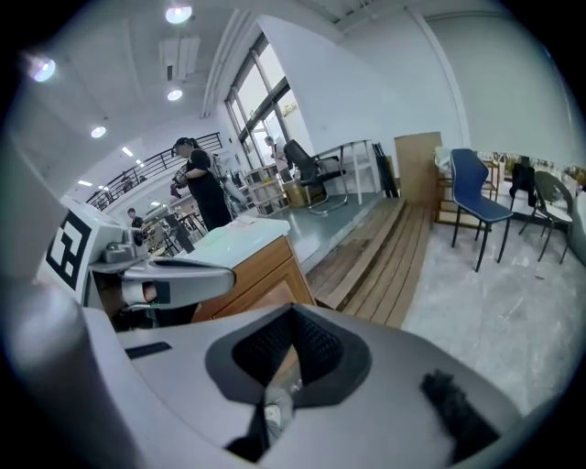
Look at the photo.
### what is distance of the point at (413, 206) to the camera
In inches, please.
That's 57.2 in.

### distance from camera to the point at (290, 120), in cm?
Somewhere near 261.5 cm.

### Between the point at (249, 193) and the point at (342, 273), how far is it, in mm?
roughly 4369 mm

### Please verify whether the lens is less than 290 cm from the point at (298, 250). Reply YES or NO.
YES

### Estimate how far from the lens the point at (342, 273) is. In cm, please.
The point at (342, 273) sits about 88.7 cm away.

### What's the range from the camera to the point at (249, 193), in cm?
That's 443.2 cm.

